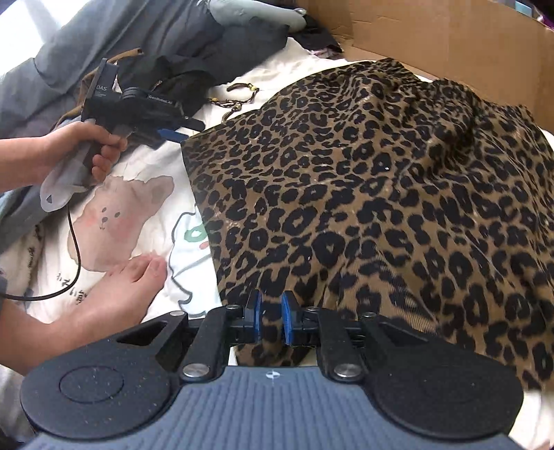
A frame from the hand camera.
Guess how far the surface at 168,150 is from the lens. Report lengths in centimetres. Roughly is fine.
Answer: About 42 cm.
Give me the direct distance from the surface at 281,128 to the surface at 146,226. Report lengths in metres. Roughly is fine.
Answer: 0.23 m
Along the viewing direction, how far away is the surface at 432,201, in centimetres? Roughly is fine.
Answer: Approximately 21 cm.
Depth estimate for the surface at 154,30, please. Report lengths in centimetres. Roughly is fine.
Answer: Somewhere near 48 cm.
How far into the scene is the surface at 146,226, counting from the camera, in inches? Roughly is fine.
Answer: Roughly 13 in.
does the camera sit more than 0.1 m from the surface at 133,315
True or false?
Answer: true
